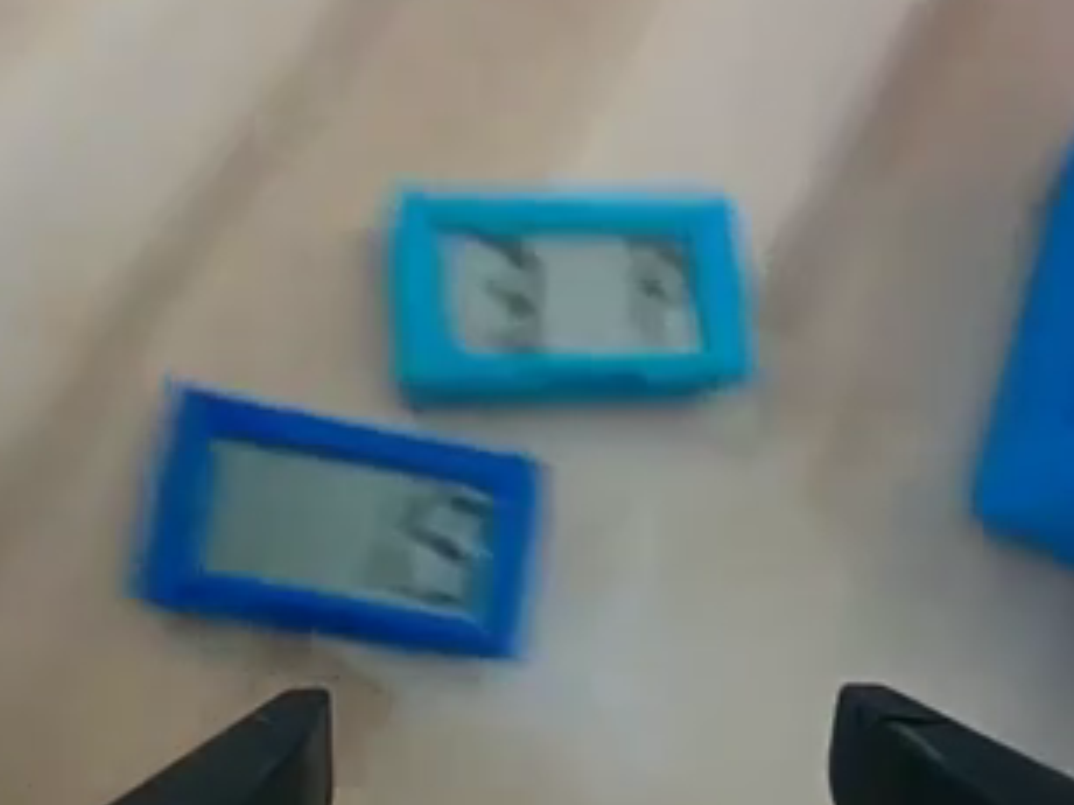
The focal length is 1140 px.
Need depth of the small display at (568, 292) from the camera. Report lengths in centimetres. About 20.0 cm
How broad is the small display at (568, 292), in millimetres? About 36 mm
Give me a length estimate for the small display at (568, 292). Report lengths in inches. About 2.5 in
